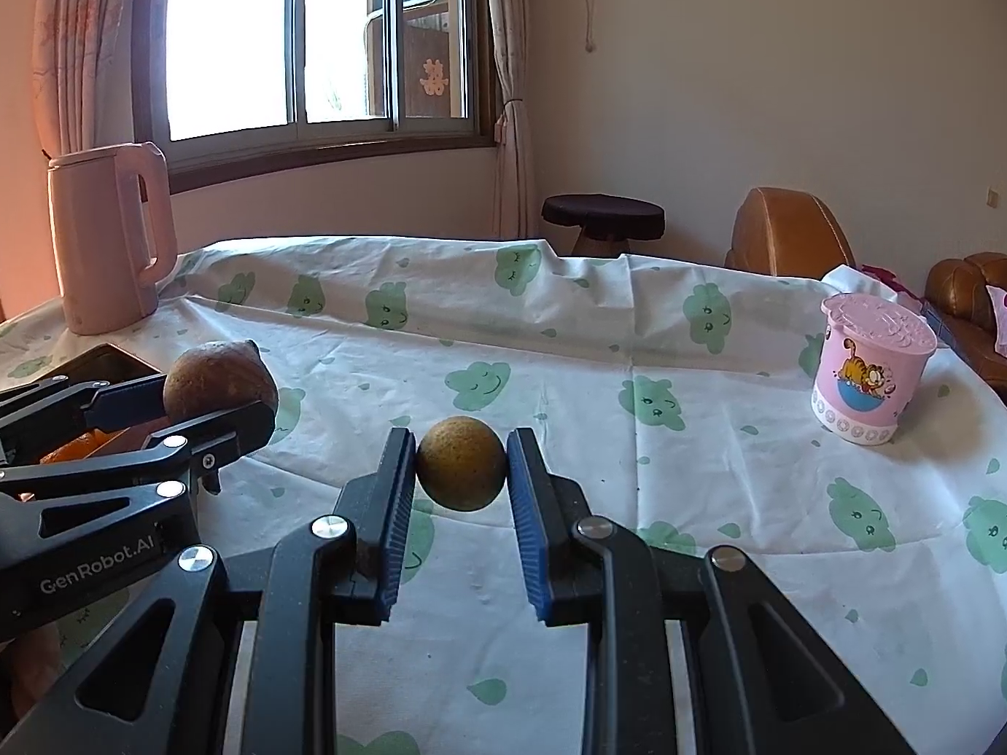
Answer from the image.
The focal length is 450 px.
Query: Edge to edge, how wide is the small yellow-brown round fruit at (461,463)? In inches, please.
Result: 1.0
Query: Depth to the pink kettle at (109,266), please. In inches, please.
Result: 15.6
